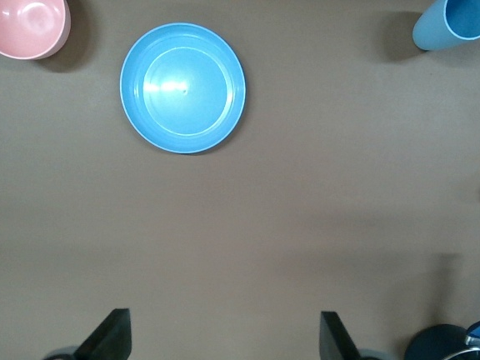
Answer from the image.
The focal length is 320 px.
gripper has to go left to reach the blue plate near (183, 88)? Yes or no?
yes

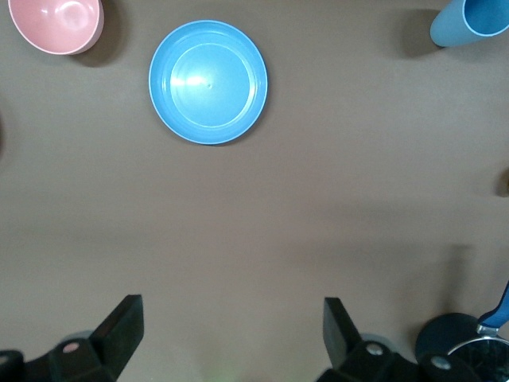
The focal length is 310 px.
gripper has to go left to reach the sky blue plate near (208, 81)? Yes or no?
yes

